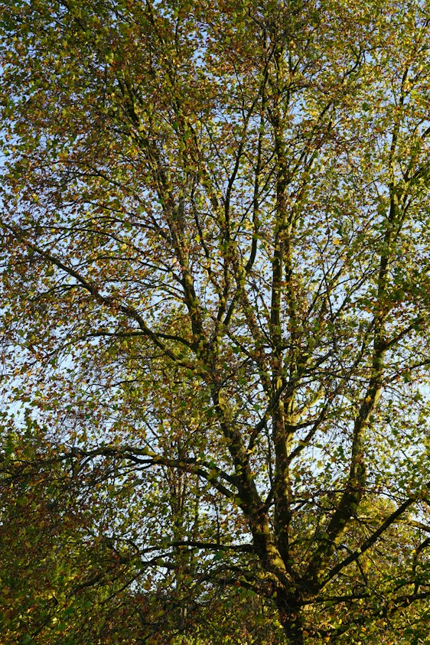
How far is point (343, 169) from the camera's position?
19.4 m

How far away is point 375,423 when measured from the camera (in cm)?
1849

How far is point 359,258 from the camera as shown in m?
17.2

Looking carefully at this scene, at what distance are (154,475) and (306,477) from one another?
2.93 meters

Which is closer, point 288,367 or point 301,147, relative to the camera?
point 288,367

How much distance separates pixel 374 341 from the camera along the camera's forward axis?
17.5 meters

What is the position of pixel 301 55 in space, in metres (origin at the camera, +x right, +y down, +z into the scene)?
(1.73, -5.27, 18.39)

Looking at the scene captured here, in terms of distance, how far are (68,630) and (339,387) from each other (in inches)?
248

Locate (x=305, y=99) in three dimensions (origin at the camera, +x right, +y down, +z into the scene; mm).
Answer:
(1978, -4814, 20098)

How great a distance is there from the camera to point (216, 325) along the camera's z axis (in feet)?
54.7

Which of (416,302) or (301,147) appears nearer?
(416,302)

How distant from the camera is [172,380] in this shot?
1692 cm

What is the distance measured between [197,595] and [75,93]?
9.73 metres

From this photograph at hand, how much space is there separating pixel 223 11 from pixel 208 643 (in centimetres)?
1236

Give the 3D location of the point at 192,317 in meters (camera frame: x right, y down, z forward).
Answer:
(-0.43, -0.08, 17.77)

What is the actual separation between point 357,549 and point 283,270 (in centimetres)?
605

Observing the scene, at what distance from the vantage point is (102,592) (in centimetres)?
1623

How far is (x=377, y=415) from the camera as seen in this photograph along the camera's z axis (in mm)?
18497

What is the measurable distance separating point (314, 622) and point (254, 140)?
10.0m

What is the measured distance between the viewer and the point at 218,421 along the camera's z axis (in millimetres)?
15691
